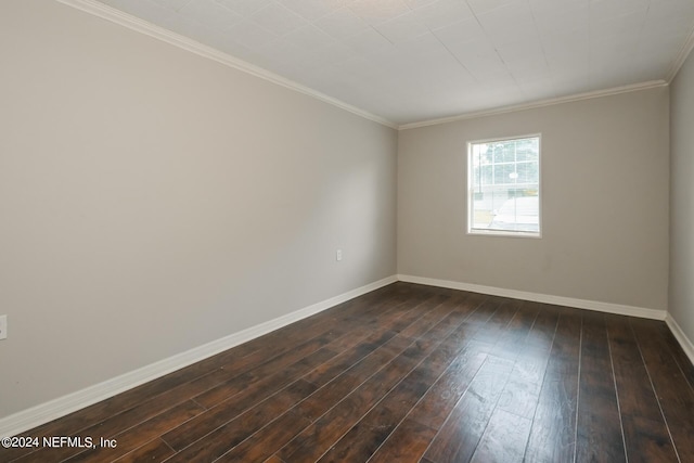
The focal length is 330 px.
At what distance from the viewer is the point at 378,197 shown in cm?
472

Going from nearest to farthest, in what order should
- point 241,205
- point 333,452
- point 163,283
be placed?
point 333,452, point 163,283, point 241,205

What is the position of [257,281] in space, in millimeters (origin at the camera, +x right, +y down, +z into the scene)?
(-815, 454, 3021)

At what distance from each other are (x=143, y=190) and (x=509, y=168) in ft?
13.4

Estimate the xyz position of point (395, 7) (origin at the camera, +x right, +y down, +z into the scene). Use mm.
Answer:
(300, -1394, 2061)

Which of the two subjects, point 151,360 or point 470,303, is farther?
point 470,303

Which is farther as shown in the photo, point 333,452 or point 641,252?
point 641,252

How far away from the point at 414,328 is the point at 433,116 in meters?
2.89

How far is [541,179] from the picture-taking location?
3977 mm

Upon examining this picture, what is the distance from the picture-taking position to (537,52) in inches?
105

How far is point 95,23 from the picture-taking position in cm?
201

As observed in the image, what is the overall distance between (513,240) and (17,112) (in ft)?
15.2

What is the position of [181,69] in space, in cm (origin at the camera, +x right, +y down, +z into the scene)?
(-121, -118, 243)

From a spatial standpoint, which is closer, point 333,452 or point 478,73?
point 333,452

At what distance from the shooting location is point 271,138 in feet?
10.2

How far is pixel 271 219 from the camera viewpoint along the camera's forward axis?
314 cm

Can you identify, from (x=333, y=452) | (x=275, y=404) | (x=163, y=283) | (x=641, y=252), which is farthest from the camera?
(x=641, y=252)

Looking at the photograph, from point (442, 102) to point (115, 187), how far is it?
11.2ft

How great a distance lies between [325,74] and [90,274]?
245 cm

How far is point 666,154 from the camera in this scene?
10.9 feet

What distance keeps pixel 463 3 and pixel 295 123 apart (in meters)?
1.83

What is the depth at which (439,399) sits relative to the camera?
6.63ft

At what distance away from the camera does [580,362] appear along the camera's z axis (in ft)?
8.16
